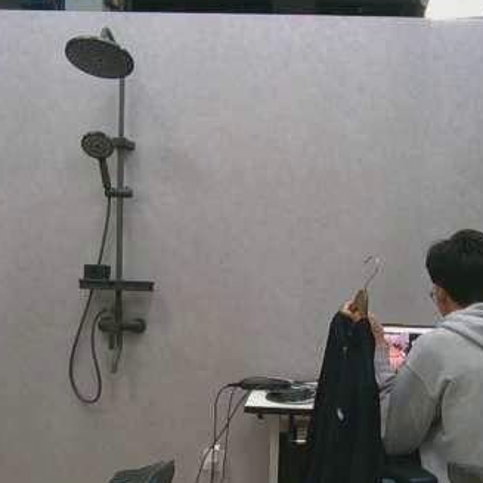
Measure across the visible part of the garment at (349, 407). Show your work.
Physical size ~ 17.1 cm
Edge pixels: (315, 404), (380, 410)
Size in the image = sqrt((380 - 315)**2 + (410 - 404)**2) = 65 px
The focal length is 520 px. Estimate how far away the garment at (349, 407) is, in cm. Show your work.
Distance from the camera = focal length * physical size / size in the image = 520 * 17.1 / 65 = 136.8 cm
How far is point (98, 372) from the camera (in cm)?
220.3
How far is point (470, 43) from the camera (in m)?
2.132
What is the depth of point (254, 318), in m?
2.196
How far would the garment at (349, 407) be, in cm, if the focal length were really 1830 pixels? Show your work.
Distance from the camera = focal length * physical size / size in the image = 1830 * 17.1 / 65 = 481.4 cm
